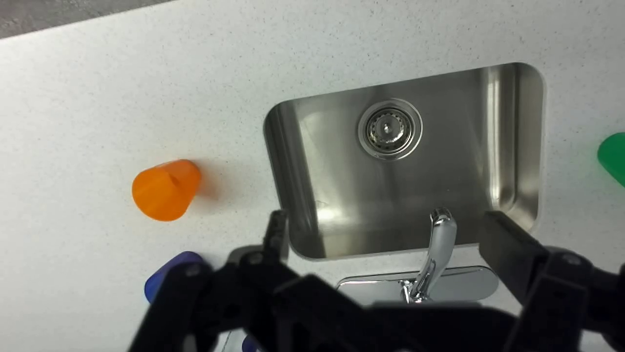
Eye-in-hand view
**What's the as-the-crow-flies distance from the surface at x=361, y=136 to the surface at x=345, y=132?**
3.0 centimetres

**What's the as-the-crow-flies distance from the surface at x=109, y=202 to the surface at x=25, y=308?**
33.1 centimetres

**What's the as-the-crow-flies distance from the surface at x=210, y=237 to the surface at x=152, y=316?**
52.9 centimetres

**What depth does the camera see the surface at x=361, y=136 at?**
67.1 centimetres

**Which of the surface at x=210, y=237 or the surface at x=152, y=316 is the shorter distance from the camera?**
the surface at x=152, y=316

